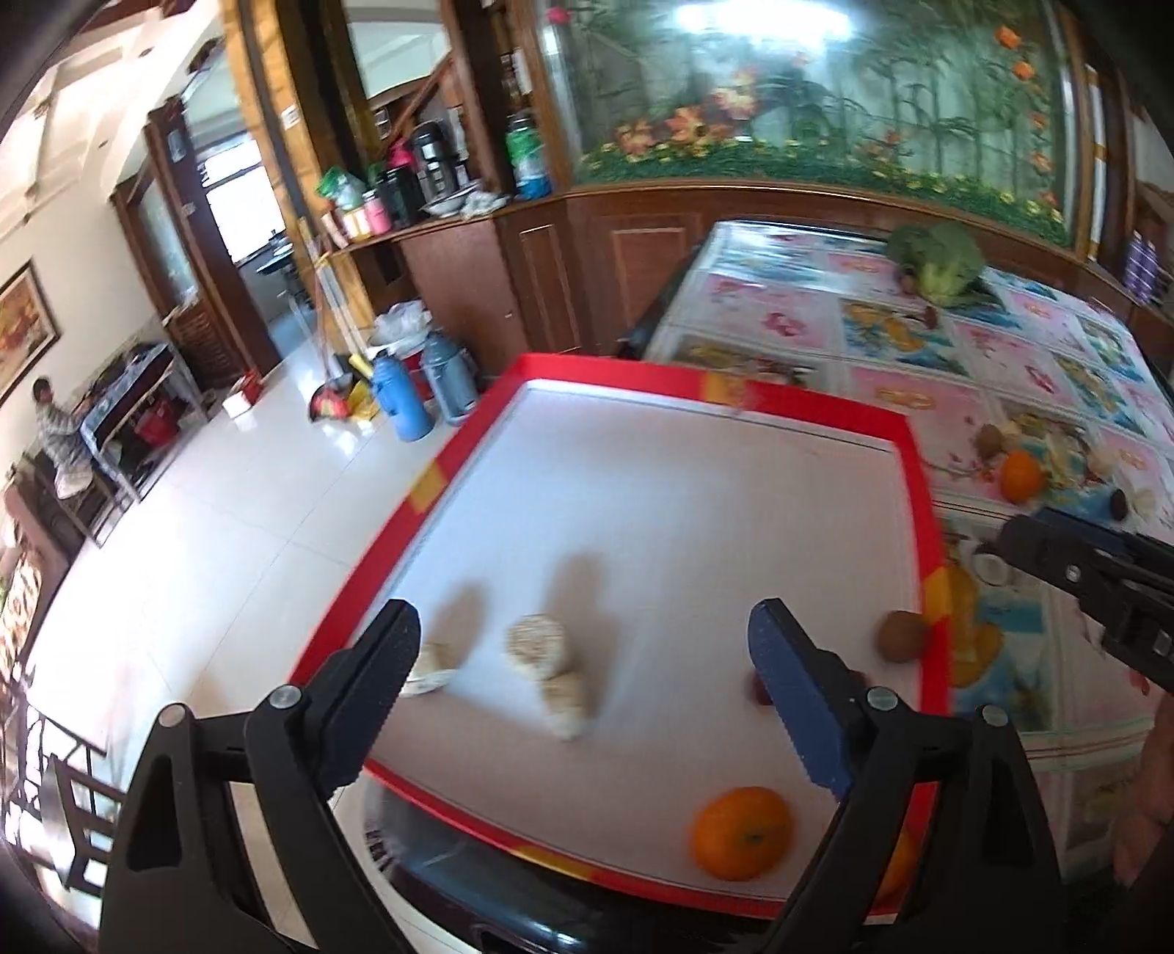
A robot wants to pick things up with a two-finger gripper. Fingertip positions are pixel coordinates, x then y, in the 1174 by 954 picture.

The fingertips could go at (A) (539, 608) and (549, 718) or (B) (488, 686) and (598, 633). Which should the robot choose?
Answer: B

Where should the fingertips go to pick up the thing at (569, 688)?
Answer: [[510, 711], [605, 650]]

